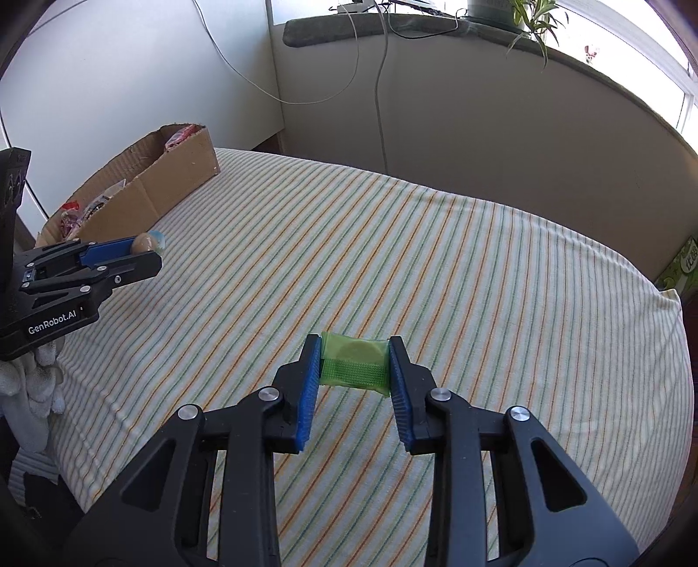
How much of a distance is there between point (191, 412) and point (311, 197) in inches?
8.11

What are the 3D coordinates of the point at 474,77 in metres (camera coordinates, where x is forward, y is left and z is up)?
(0.358, -0.231, 0.366)

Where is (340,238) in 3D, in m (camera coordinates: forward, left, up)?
(0.202, 0.007, 0.027)

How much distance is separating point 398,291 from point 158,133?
41.9 centimetres

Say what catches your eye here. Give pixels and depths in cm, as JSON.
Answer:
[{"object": "box", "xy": [174, 183], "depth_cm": 23.3}, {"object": "small green snack packet", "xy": [354, 358], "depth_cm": 10.7}]

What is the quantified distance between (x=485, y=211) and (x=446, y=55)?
1.244ft

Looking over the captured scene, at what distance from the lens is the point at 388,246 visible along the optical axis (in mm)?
195

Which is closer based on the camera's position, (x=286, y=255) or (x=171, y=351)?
(x=171, y=351)

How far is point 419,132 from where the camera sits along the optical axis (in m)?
0.499

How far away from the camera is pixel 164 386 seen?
132mm

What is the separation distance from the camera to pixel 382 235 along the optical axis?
20.3 centimetres

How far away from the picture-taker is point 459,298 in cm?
16.4

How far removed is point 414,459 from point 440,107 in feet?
1.825

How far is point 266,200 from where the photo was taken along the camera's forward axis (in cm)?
23.8

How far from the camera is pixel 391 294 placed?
171 millimetres

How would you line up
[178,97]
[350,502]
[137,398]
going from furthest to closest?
[178,97], [137,398], [350,502]

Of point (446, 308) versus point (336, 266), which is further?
point (336, 266)

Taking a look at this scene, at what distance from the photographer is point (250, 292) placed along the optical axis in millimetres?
177
